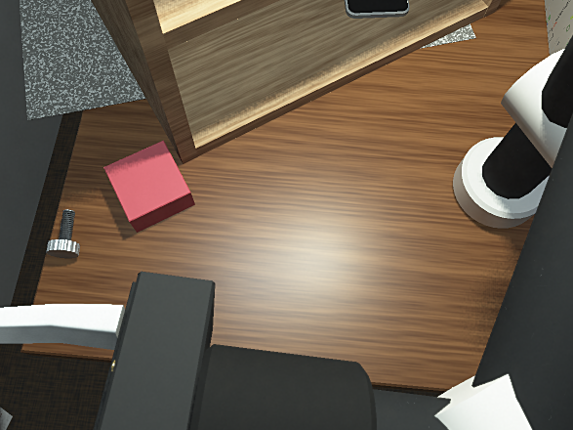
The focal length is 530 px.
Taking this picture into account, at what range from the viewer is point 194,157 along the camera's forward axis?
0.556 meters

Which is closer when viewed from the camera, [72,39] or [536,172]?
[536,172]

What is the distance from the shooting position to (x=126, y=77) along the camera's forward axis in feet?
1.942

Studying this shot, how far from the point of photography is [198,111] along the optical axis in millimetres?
558

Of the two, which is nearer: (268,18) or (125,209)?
(125,209)

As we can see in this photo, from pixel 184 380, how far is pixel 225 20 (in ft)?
0.942

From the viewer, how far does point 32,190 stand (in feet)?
3.989

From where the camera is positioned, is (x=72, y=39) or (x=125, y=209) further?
(x=72, y=39)

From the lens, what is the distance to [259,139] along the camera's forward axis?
56.8 cm

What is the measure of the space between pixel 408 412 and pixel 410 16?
50.3cm

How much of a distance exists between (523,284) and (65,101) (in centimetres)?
51.3

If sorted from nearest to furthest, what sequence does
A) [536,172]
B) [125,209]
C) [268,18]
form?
1. [536,172]
2. [125,209]
3. [268,18]

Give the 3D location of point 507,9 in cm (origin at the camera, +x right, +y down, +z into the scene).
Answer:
(26.5, -24.6, 64.0)

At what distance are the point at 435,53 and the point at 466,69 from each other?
0.129 ft

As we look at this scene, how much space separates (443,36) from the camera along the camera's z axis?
24.48 inches

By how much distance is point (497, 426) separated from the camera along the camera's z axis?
21.5cm

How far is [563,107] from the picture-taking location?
370 millimetres

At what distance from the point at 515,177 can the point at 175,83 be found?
307mm

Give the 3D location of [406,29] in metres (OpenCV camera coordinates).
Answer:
(0.136, -0.209, 0.603)

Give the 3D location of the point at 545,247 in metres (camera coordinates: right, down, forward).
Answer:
(0.109, 0.014, 0.225)

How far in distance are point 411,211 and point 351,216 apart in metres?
0.061

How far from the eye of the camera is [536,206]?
509mm

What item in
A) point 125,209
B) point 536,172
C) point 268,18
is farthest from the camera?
point 268,18
